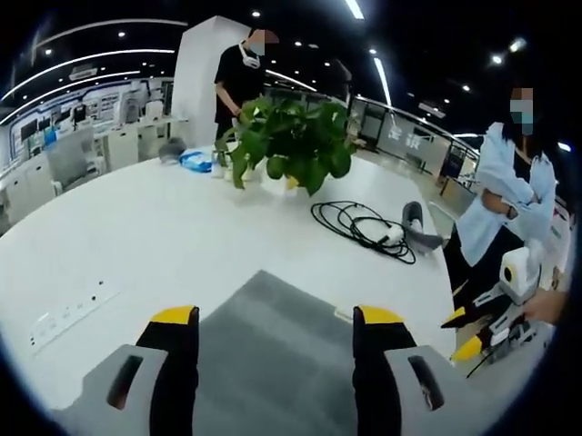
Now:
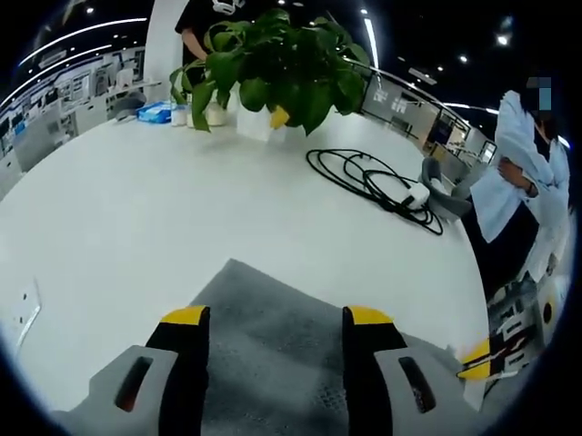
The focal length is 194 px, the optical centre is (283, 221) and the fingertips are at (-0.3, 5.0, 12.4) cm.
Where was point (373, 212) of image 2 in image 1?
[354, 249]
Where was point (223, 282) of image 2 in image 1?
[254, 284]
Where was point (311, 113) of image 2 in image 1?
[312, 181]
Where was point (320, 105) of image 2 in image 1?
[318, 176]
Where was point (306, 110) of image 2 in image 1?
[309, 179]
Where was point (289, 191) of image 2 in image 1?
[296, 234]
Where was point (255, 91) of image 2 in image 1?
[276, 166]
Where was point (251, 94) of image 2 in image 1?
[273, 168]
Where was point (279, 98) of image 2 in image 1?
[292, 171]
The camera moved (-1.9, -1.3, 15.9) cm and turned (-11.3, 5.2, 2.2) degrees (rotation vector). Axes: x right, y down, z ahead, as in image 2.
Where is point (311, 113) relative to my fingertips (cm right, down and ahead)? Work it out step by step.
In image 1: (312, 181)
Lens distortion: too large to triangulate
Depth ≈ 24.9 cm
Right of the camera ≈ 4.2 cm
Down from the camera ≈ -15.9 cm
From the fingertips = (right, down, depth) − fingertips = (4.2, -15.9, 24.9) − (-0.3, 5.0, 12.4) = (4.5, -20.9, 12.5) cm
Between the fingers? no
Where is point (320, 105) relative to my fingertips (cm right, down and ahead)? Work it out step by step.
In image 1: (318, 176)
Lens distortion: too large to triangulate
Depth ≈ 24.1 cm
Right of the camera ≈ 5.5 cm
Down from the camera ≈ -16.8 cm
From the fingertips = (right, down, depth) − fingertips = (5.5, -16.8, 24.1) − (-0.3, 5.0, 12.4) = (5.8, -21.8, 11.7) cm
Between the fingers? no
